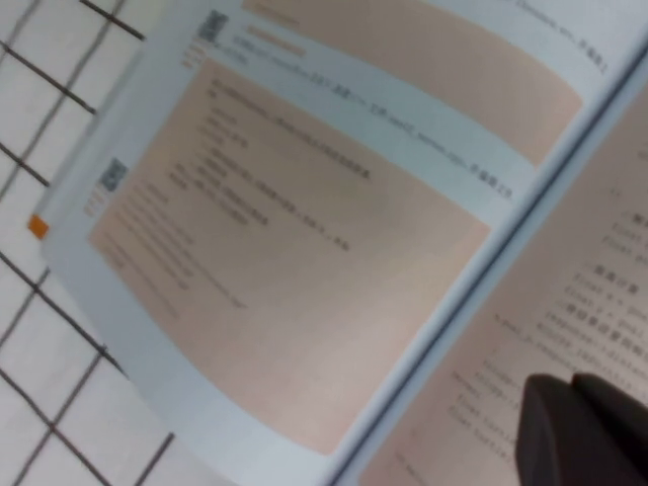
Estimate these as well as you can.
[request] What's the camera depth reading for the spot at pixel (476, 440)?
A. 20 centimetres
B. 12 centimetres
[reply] A
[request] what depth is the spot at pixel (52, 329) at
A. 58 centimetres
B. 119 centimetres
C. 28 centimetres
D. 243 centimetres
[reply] C
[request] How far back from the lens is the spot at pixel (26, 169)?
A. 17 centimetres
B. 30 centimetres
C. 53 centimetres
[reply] B
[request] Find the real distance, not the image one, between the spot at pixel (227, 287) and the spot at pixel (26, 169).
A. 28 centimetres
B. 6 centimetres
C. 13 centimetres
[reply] C
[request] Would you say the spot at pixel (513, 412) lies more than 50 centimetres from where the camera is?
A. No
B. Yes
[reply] A
